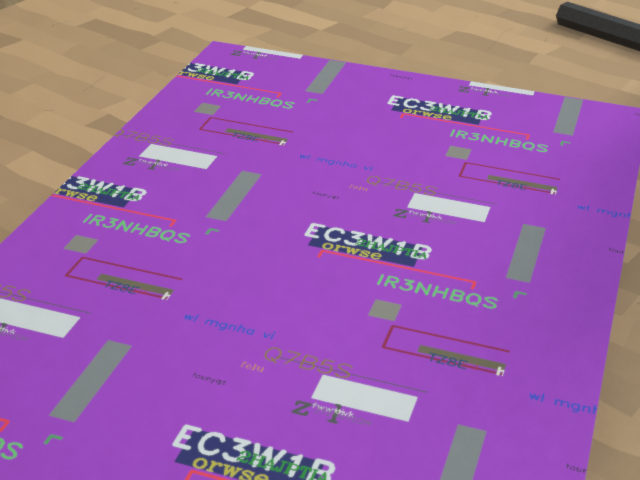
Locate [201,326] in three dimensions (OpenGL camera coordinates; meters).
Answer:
(-0.027, -0.020, -0.241)

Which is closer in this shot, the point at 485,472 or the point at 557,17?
the point at 485,472

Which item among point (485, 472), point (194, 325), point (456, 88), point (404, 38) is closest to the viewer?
point (485, 472)

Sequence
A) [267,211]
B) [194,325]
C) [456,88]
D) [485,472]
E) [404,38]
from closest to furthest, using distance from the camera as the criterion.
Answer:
[485,472]
[194,325]
[267,211]
[456,88]
[404,38]

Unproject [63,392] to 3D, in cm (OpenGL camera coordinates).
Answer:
(-5.3, -3.2, -22.2)

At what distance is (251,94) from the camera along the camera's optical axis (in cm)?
33.8

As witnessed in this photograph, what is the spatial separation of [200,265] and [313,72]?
0.114 m

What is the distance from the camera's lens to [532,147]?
0.312 m

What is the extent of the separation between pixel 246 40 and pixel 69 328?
0.203 meters

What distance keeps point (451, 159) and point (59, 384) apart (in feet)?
0.441

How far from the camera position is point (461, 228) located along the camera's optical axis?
276 millimetres

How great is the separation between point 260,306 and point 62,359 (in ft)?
0.152

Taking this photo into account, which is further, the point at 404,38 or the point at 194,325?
the point at 404,38

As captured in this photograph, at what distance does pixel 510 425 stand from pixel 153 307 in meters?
0.086

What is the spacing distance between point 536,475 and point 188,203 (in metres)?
0.123

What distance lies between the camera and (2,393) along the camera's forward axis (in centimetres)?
22.1

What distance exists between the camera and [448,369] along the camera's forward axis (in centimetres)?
23.0

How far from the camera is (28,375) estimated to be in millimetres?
226

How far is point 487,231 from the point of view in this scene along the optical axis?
27.5 centimetres

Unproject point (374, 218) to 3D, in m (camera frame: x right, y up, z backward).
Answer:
(0.014, 0.006, -0.279)

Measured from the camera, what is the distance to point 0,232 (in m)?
0.301

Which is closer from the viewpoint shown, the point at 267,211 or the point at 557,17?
the point at 267,211

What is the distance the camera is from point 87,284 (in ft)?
0.830
